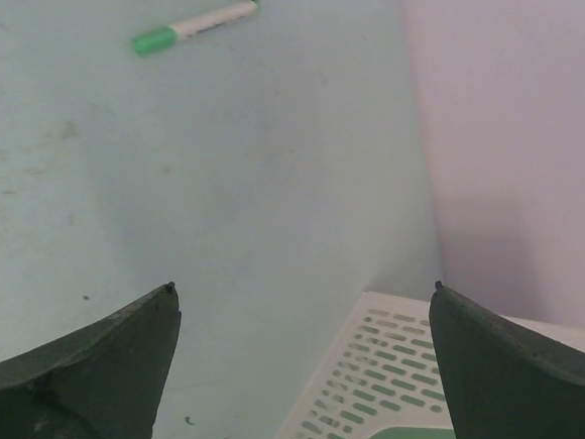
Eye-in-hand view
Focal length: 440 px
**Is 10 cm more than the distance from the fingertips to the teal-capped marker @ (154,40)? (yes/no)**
no

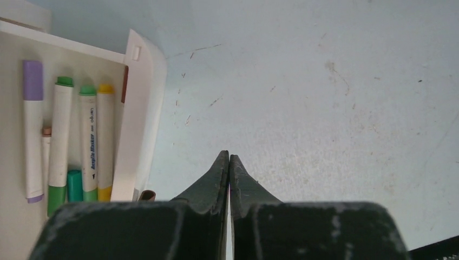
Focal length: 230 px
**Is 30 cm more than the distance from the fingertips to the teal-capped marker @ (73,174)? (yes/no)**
yes

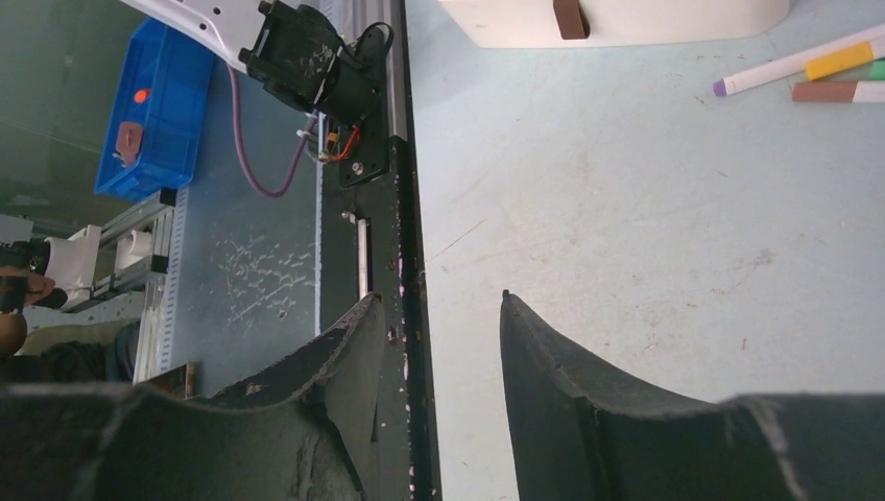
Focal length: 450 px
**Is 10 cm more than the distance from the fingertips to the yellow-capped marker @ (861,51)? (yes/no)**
no

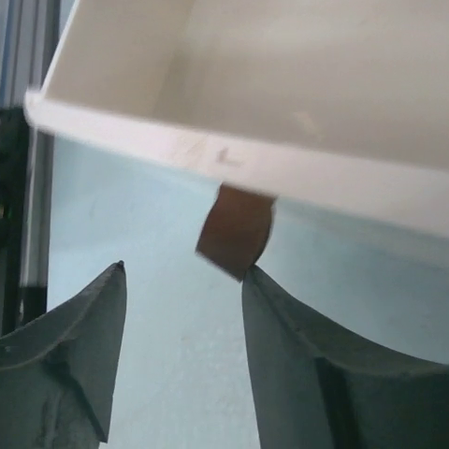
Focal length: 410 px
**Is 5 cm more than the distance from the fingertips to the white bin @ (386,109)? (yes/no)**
no

